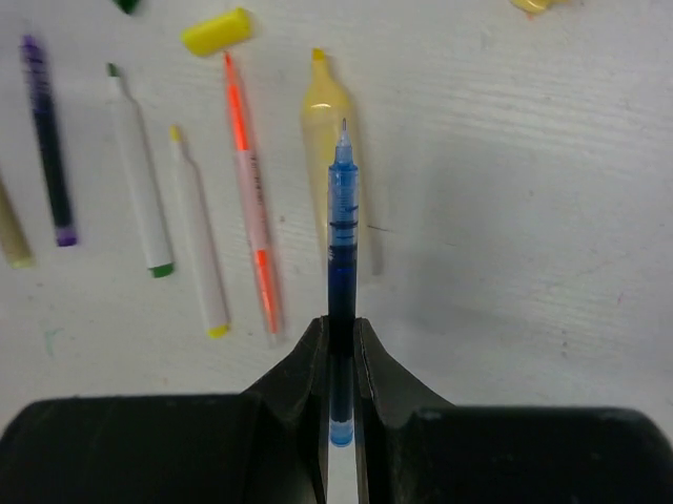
<question>Okay, how far behind the surface at (412, 292) does the surface at (16, 81) sit?</question>
<answer>about 0.039 meters</answer>
<question>Farther one, the surface at (533, 317) or the surface at (651, 163)?</question>
<answer>the surface at (533, 317)</answer>
<question>If you stretched a string from the surface at (322, 282) straight to the surface at (590, 194), how long would it be?</question>
<answer>about 0.123 meters</answer>
<question>Which is more close to camera, the surface at (322, 282) or the surface at (590, 194)?</question>
<answer>the surface at (590, 194)</answer>
<question>How far into the scene is the surface at (280, 194), counting from the camera?</question>
<answer>about 0.202 meters</answer>
<question>Determine the distance from the surface at (651, 163) to the surface at (412, 292).</question>
<answer>about 0.107 meters</answer>
